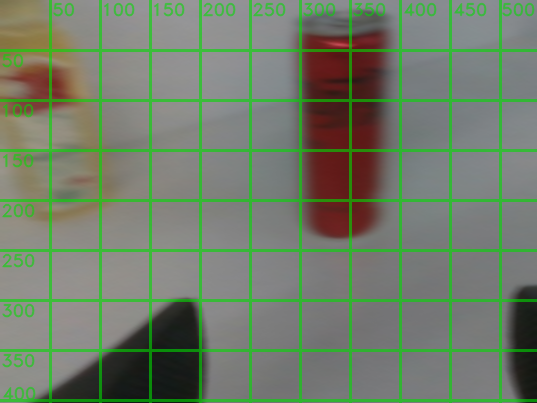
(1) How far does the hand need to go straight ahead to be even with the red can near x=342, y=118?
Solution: Approx. 21 centimetres
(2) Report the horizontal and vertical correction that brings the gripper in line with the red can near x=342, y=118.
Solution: Left 0 centimetres; up 1 centimetre
